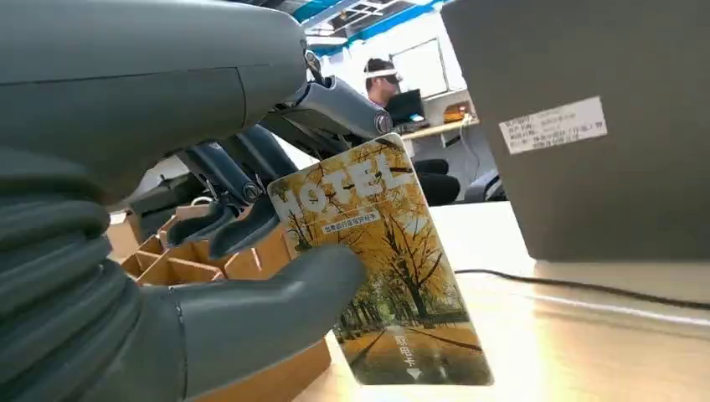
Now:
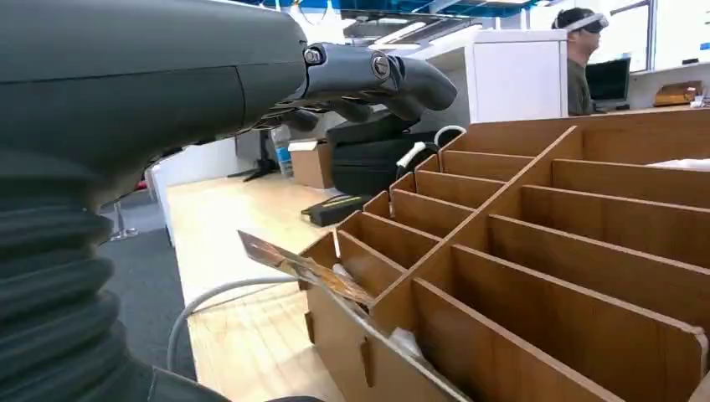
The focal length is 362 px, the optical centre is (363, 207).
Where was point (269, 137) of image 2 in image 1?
hidden
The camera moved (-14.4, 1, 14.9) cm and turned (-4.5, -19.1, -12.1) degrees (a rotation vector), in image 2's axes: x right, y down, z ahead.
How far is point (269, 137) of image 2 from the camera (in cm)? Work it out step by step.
In image 1: hidden, so can't triangulate
Depth ~ 124.2 cm
